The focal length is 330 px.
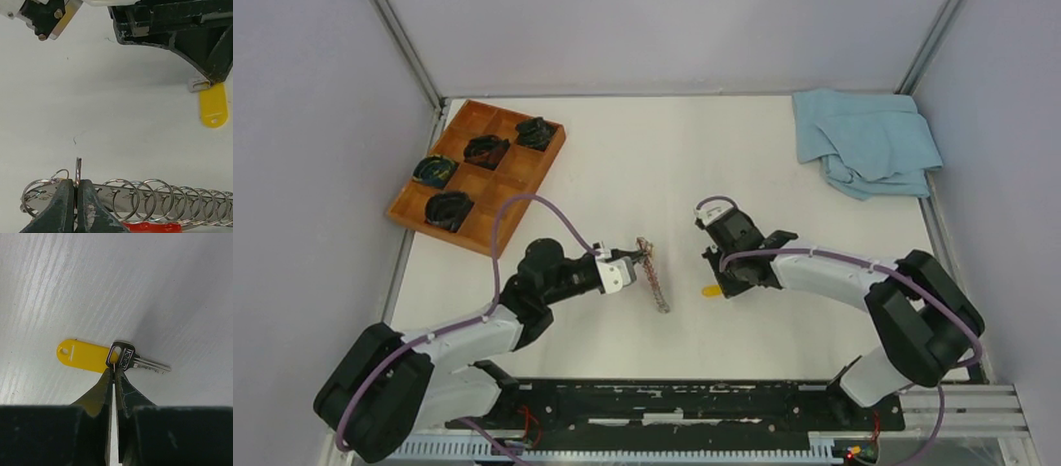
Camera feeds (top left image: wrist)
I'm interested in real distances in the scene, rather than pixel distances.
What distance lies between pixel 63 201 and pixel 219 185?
17.8 cm

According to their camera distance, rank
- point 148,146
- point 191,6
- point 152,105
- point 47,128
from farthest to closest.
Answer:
1. point 47,128
2. point 152,105
3. point 148,146
4. point 191,6

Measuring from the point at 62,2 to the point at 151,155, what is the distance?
0.15m

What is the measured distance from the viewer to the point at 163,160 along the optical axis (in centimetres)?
28.6

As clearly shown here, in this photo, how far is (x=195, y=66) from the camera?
27.5 centimetres

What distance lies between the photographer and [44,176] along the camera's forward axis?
32.9 cm

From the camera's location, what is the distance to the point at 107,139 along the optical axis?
0.32m

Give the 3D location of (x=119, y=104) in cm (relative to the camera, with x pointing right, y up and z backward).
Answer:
(0.2, 1.2, -34.0)

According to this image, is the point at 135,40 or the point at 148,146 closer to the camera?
the point at 135,40

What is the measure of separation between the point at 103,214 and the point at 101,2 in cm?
14.0

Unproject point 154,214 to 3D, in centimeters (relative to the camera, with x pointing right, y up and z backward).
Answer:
(1.9, -5.0, -16.7)

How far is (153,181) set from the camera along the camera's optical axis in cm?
27.2

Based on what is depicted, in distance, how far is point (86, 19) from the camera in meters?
0.44

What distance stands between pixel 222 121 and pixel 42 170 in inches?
7.19

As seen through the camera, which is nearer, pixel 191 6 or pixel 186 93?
pixel 191 6

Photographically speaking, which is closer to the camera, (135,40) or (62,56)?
(135,40)

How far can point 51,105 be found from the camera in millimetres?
381

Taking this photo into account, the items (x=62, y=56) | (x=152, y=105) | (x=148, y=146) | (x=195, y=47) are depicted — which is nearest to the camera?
(x=195, y=47)

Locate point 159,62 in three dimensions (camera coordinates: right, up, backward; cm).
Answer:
(4.3, 5.6, -34.9)

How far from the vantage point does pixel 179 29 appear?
0.713ft

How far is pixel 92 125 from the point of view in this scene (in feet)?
1.11

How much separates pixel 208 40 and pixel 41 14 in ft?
0.41

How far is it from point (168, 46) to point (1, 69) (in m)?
0.31
